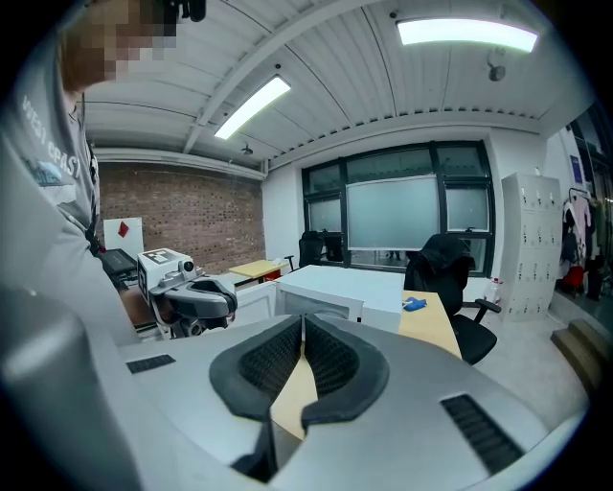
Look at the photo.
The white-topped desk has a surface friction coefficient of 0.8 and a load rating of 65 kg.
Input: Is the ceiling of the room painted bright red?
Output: No, it's whitish.
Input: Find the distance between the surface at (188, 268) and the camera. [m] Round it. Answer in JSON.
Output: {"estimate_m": 0.2}
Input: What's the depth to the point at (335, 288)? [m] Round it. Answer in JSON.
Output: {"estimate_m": 0.5}
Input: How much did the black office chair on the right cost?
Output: The photo can't show what the chair cost.
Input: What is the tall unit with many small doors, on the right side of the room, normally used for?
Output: Storing personal belongings
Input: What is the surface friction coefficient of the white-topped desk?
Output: 0.8
